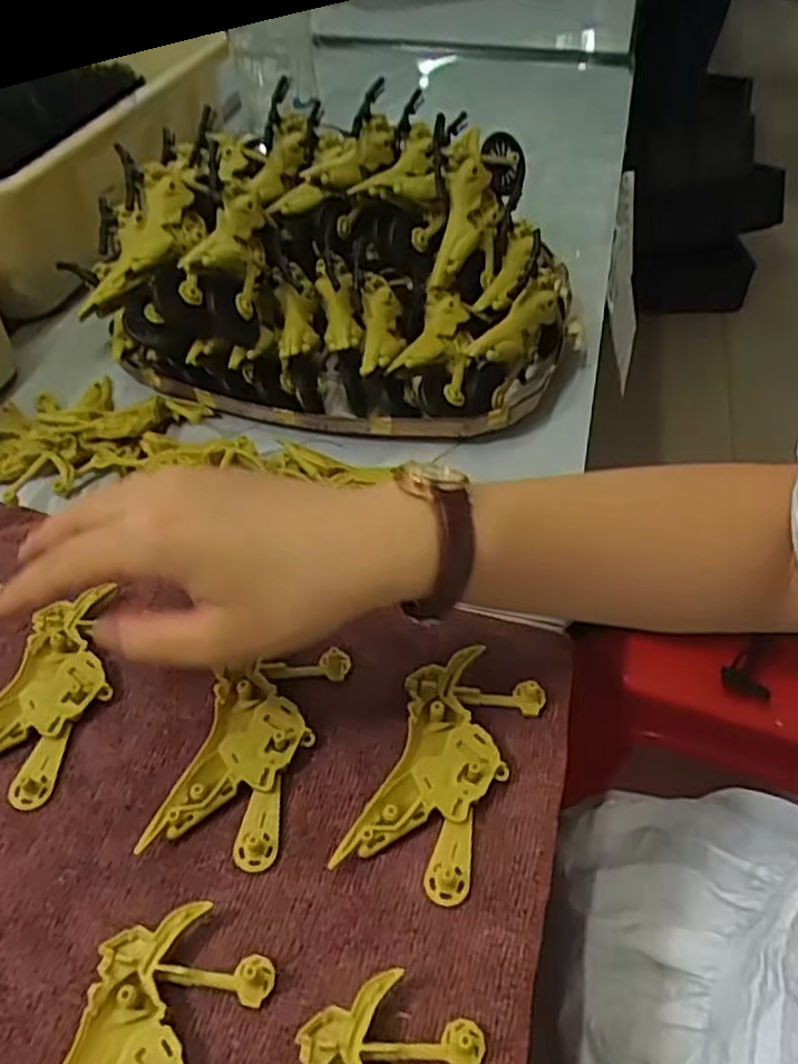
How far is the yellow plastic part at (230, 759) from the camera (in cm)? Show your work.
Opposite edges: (334, 646), (245, 873)
Real size ≈ 10.0 cm
Apparent size = √((334 - 245)² + (873 - 646)²) = 244 px
Focal length ≈ 770 px
Distance from the camera = focal length × real size / apparent size = 770 × 10.0 / 244 = 31.6 cm
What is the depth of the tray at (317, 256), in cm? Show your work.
Opposite edges: (61, 266), (563, 263)
Real size ≈ 31.3 cm
Apparent size = √((563 - 61)² + (266 - 263)²) = 502 px
Distance from the camera = focal length × real size / apparent size = 770 × 31.3 / 502 = 48.0 cm
